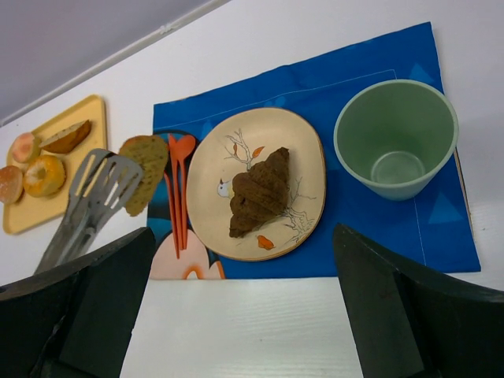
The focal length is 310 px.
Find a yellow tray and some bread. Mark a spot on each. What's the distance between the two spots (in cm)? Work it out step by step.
Yellow tray: pixel (30, 212), depth ≈ 63.3 cm
Bread: pixel (11, 175), depth ≈ 63.9 cm
Gap across the image ≈ 8.8 cm
Depth gap = 63.9 - 63.3 = 0.6 cm
Distance = sqrt(gap across the image^2 + depth gap^2) = sqrt(8.8^2 + 0.6^2) = 8.8 cm
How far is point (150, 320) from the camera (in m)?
0.448
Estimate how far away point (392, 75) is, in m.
0.367
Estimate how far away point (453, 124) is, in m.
0.220
